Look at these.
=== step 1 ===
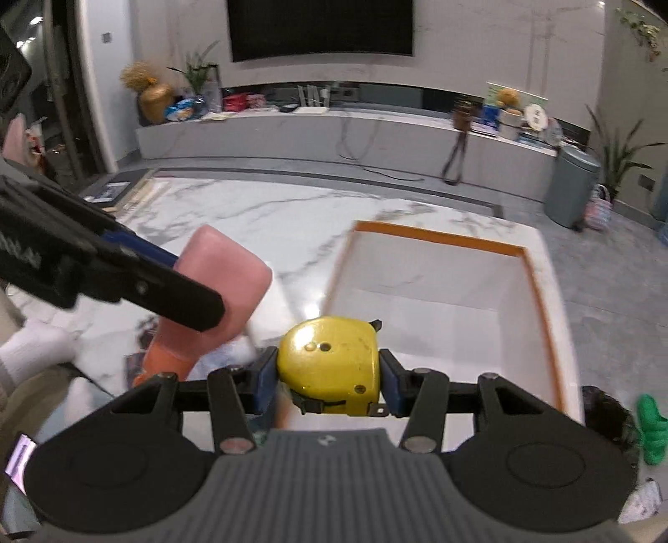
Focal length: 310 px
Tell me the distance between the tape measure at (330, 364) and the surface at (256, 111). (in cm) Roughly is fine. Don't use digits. two hundred fifteen centimetres
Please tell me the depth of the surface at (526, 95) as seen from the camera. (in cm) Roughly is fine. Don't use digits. one hundred thirty centimetres
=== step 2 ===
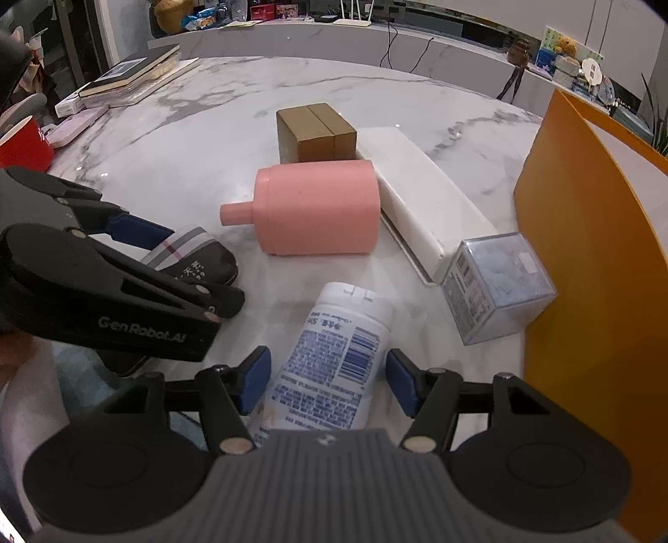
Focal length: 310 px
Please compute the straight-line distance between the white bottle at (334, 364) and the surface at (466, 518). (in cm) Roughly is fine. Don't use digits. ten centimetres
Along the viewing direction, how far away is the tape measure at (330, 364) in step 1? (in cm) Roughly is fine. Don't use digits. twelve centimetres
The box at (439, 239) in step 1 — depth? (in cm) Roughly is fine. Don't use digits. thirty-five centimetres
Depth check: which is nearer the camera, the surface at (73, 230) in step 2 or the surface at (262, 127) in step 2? the surface at (73, 230) in step 2
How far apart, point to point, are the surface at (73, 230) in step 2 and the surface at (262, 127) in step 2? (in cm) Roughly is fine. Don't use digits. twenty-seven centimetres
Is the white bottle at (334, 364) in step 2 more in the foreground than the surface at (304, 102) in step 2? yes
